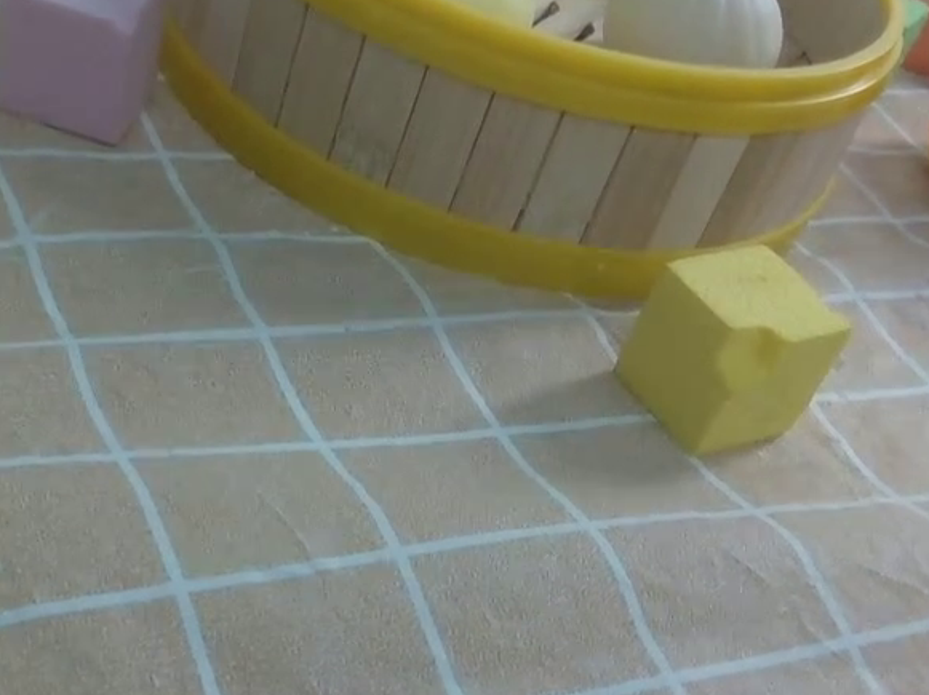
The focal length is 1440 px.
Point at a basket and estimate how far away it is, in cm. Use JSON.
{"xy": [546, 160], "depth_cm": 35.5}
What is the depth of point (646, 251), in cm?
37.6
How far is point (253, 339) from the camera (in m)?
0.334
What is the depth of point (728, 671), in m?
0.295
